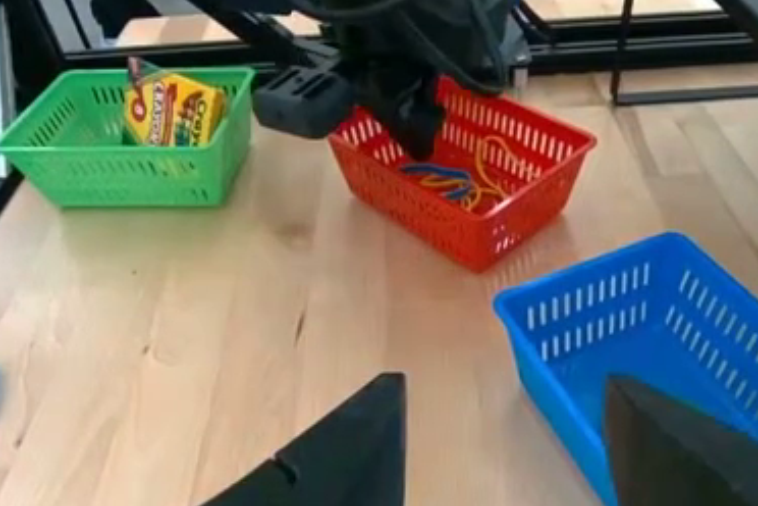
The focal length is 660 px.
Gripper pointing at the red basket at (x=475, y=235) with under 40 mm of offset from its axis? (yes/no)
no
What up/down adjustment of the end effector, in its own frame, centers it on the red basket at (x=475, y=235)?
down by 51 mm
